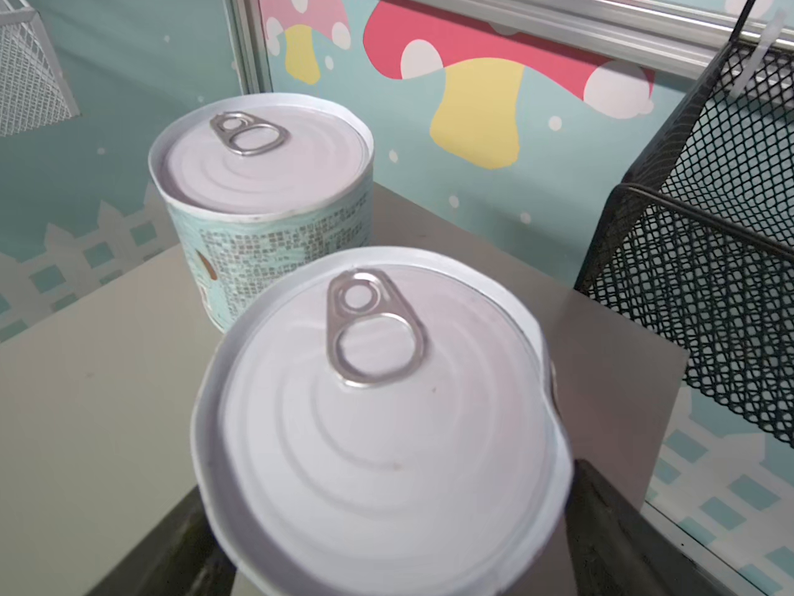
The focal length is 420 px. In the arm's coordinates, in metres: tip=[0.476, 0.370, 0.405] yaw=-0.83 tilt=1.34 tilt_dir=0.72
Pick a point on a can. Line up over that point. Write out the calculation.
Can: at (378, 442)
Spot straight below the gripper: (398, 491)
Gap right in the image ≈ -0.005 m
Gap up in the image ≈ -0.004 m
Image right, in the arm's axes = (cos(yaw), sin(yaw)) = (cos(-0.83), sin(-0.83)) = (0.675, -0.738)
Image up, in the arm's axes = (-sin(yaw), cos(yaw)) = (0.738, 0.675)
Move = gap right · image right + gap up · image up = -0.005 · (0.675, -0.738) + (-0.004) · (0.738, 0.675) = (-0.006, 0.001) m
New position = tip + move = (0.476, 0.370) + (-0.006, 0.001) = (0.470, 0.371) m
Distance to move = √((-0.006)² + 0.001²) = 0.006 m
Lined up already (within 0.02 m)? 0.006 < 0.02, so yes
